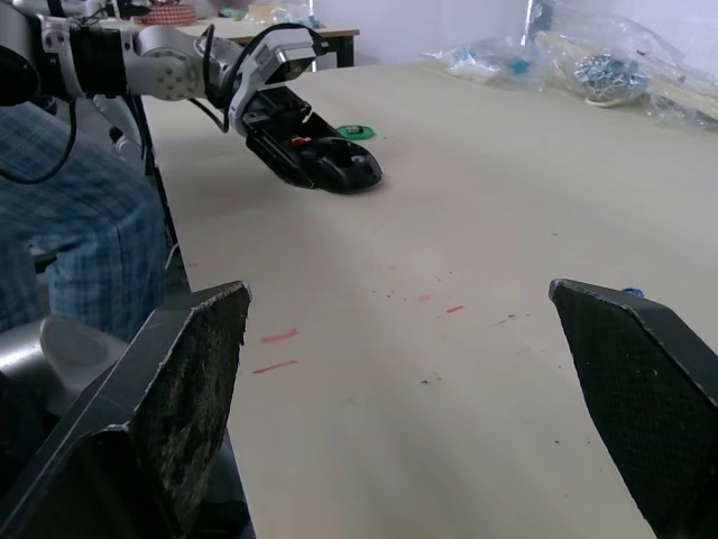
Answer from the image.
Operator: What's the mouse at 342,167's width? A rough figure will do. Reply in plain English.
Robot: Something like 61 mm.
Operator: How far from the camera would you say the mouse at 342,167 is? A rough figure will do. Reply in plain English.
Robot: Maybe 389 mm.
